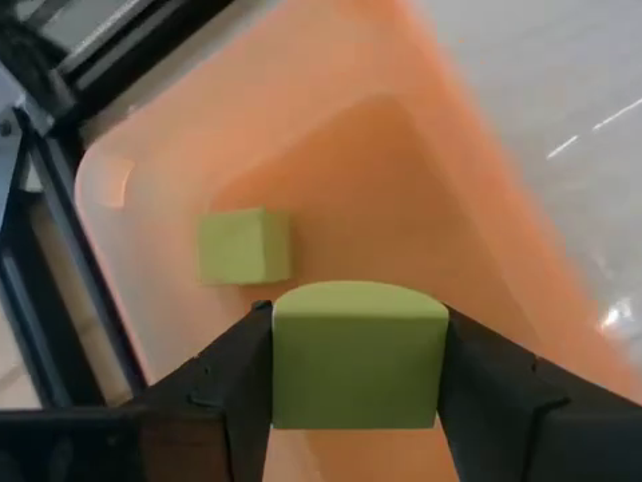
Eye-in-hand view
So is the spot at (448, 62) further from the camera than 10 cm, would you say? (yes/no)
=> yes
Can you tell how far the spot at (308, 237) is from the camera (centimeters)?
=> 20.4 cm
What's the distance to the spot at (79, 344) from the camera position (centimeters)?
=> 23.5 cm
how far away is the spot at (360, 367) from the camera in this shot
Answer in centimeters.
=> 9.8 cm
